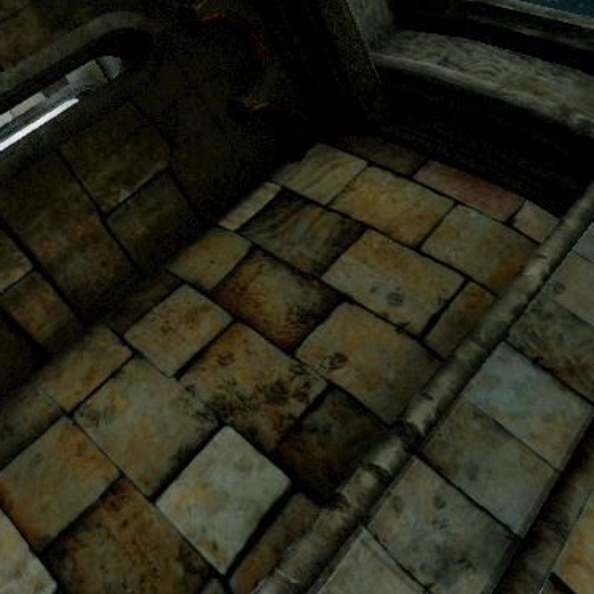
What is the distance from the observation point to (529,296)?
220 centimetres

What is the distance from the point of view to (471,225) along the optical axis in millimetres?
2807

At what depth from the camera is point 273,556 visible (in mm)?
1939

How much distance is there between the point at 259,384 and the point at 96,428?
2.49 ft

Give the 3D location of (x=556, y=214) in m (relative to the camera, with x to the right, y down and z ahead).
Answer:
(1.34, -0.43, 2.86)

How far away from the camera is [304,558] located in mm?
1638

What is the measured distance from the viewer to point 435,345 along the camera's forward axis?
2432mm

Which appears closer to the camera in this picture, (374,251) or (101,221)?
(101,221)

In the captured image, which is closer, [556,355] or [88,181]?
[556,355]

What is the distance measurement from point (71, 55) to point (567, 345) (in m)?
2.53

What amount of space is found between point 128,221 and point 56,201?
38 cm

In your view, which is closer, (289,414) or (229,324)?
(289,414)

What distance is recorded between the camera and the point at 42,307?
240 cm

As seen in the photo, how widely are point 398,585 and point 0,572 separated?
1.49 m

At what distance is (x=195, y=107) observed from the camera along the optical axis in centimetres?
280

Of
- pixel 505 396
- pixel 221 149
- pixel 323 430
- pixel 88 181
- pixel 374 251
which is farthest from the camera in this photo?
pixel 221 149

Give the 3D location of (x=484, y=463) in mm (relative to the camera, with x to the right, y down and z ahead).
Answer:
(641, 581, 1888)

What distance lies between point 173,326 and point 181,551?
103 cm

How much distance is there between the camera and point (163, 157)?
2713mm

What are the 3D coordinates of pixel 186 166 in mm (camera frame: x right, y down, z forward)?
(-633, -733, 2805)

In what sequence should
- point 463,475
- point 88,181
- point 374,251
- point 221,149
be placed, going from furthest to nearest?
point 221,149
point 374,251
point 88,181
point 463,475

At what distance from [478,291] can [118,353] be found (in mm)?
1776

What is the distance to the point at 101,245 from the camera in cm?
255
